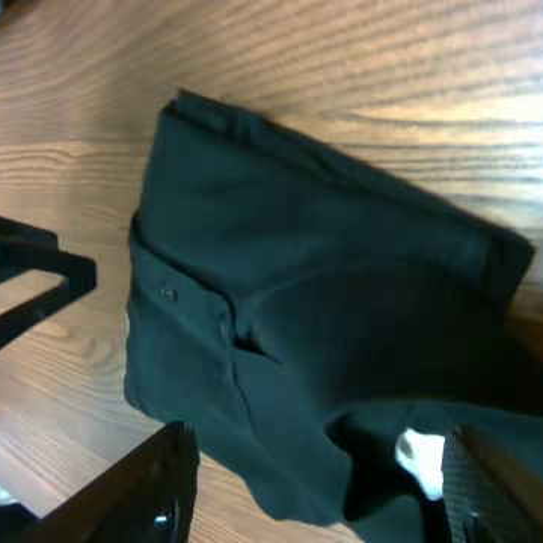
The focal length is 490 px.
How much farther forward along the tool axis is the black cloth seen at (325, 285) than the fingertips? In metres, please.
0.106 m
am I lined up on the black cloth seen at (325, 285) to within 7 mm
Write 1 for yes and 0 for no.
0
